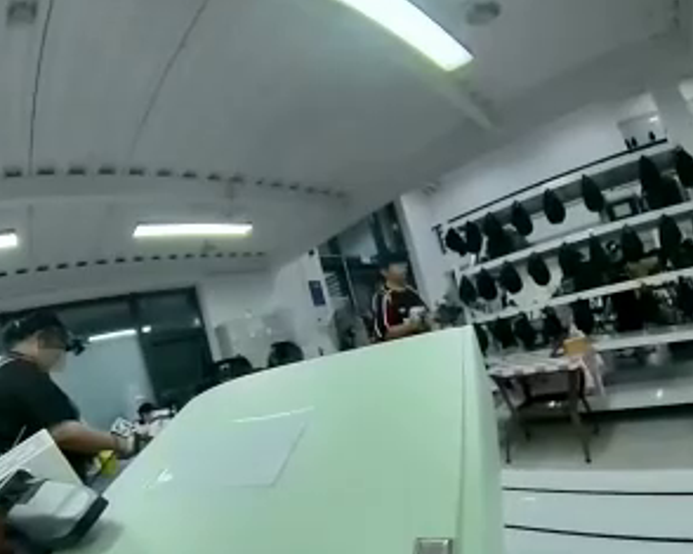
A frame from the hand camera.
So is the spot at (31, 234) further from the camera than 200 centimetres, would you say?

yes

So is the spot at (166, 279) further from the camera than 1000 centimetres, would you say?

no

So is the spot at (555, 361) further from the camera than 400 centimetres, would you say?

no

